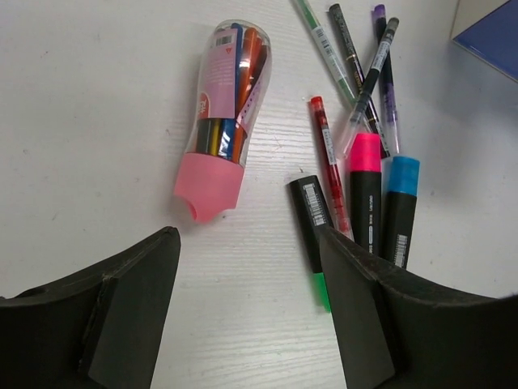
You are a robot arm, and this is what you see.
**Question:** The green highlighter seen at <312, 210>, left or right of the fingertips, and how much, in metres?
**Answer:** 0.045 metres right.

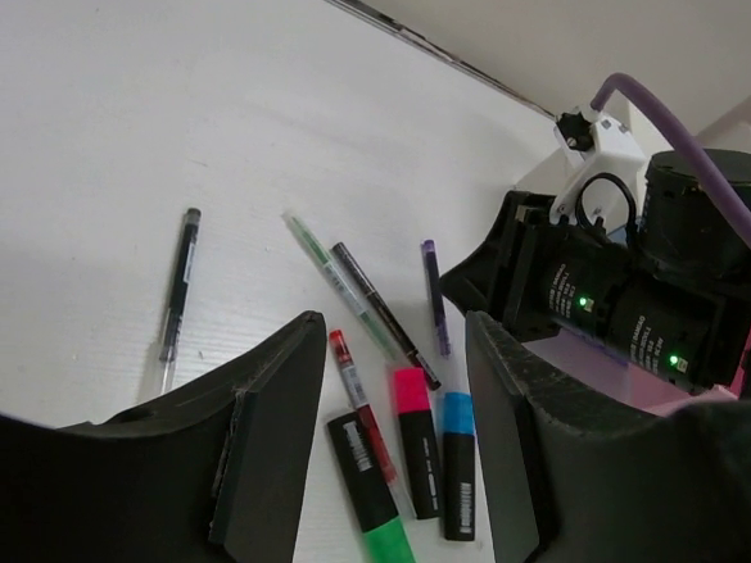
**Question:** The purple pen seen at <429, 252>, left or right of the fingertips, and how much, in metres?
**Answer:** 0.021 metres right.

